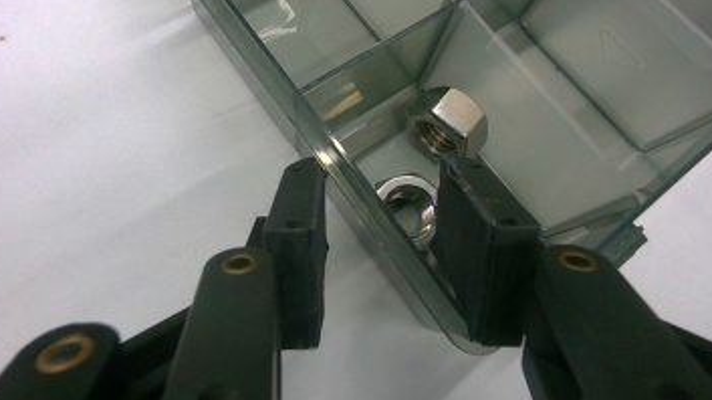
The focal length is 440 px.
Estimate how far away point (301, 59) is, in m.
0.14
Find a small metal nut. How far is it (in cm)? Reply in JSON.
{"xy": [448, 124], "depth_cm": 11.9}
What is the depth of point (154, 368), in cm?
6.1
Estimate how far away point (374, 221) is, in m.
0.09
